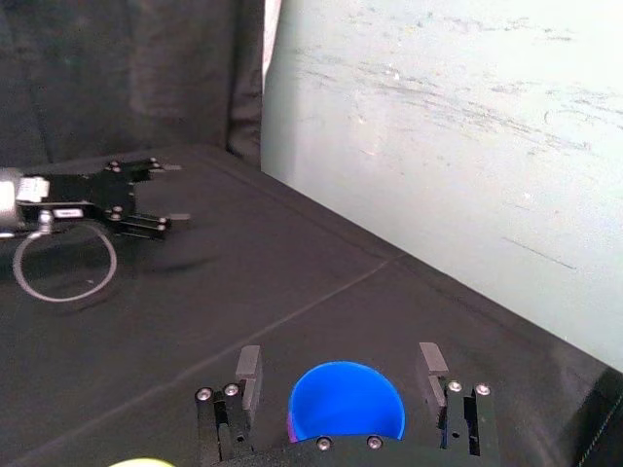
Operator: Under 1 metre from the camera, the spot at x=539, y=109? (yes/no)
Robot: yes
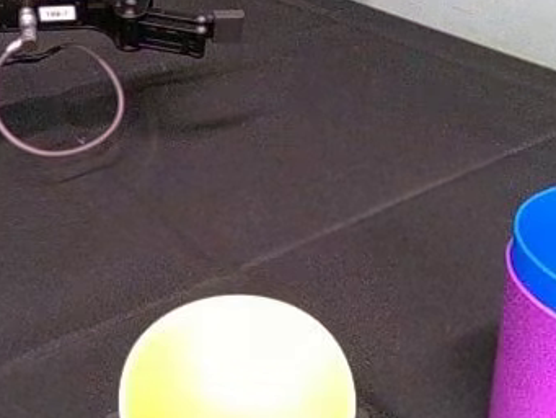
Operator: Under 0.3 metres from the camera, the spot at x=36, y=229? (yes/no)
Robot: no
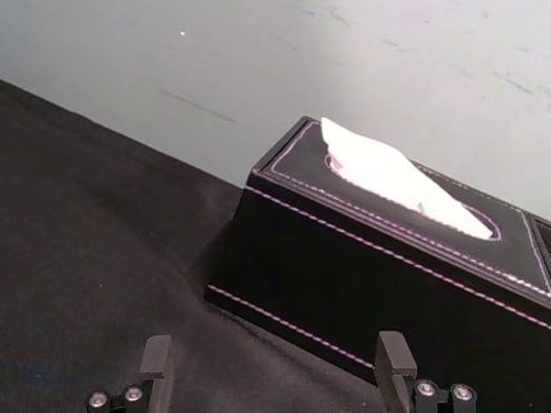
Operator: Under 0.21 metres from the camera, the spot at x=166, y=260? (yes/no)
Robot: no
